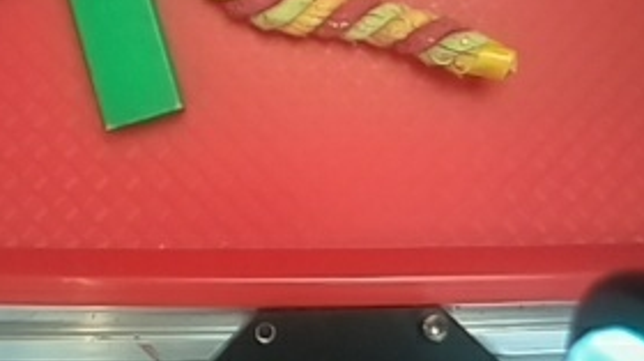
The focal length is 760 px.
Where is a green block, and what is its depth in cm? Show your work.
Location: (123, 42)
Endpoints: (84, 52), (161, 29)
Apparent size = √((161 − 84)² + (52 − 29)²) = 80 px
True size ≈ 2.9 cm
Distance from the camera = focal length × true size / apparent size = 760 × 2.9 / 80 = 27.6 cm
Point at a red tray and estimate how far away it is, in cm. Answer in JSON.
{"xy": [281, 210], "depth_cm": 27.7}
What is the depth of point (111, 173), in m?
0.28
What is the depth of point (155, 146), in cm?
27.8
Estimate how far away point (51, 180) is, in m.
0.28
